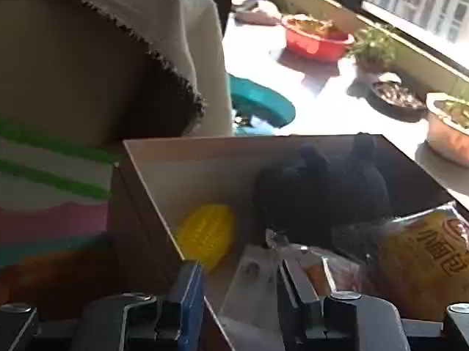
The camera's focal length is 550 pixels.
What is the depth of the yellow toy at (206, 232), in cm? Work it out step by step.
Real size ≈ 3.3 cm
Edge pixels: (183, 219), (232, 246)
Size in pixels = √((232 − 183)² + (246 − 219)²) = 56 px
Depth = focal length × real size / size in pixels = 550 × 3.3 / 56 = 32.4 cm
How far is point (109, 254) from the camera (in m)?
0.32
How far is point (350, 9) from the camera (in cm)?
274.7
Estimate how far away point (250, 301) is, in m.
0.29
